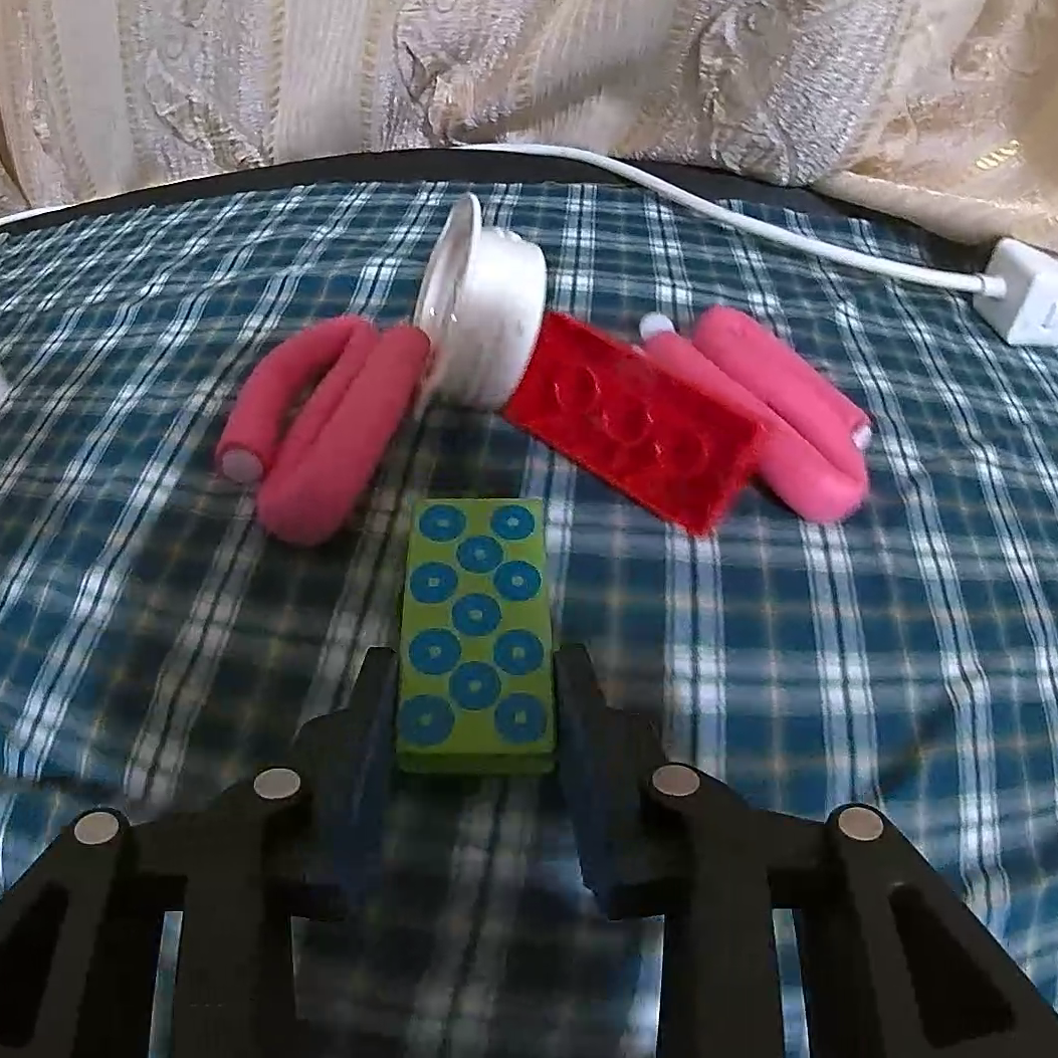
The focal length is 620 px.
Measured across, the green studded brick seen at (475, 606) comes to 3.0 centimeters.
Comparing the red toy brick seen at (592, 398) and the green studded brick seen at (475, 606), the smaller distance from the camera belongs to the green studded brick.
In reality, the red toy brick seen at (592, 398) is 3.1 centimeters wide.
